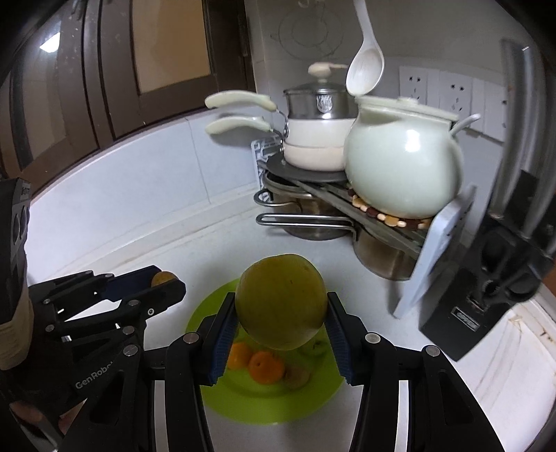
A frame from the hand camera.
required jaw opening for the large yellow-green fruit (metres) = 0.044
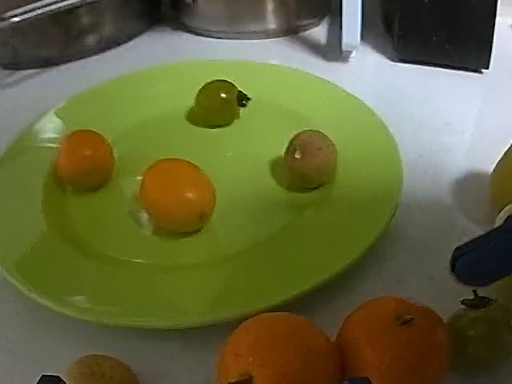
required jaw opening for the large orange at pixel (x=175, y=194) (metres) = 0.034
